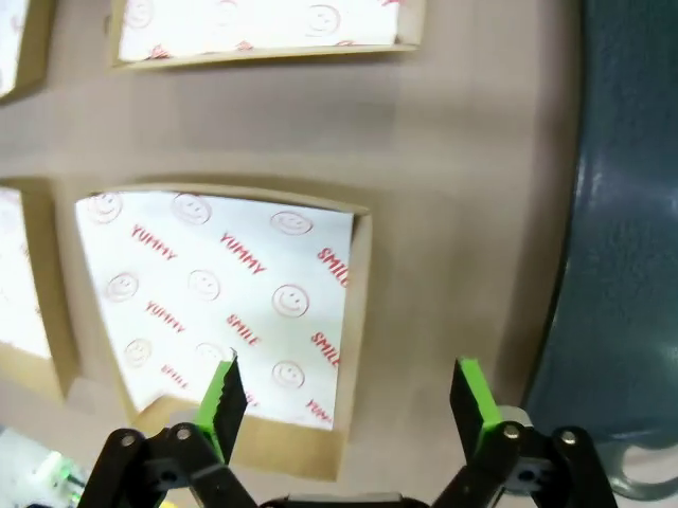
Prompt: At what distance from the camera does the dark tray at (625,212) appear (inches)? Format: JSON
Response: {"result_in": 5.6}

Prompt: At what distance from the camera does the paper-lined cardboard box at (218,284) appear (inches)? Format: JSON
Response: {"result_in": 7.2}

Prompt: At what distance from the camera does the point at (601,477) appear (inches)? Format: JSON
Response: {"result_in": 2.7}

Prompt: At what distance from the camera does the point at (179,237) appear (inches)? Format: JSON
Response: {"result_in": 6.6}

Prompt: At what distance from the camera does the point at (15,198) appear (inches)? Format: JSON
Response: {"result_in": 7.5}

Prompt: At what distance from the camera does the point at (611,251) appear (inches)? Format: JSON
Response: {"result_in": 5.9}

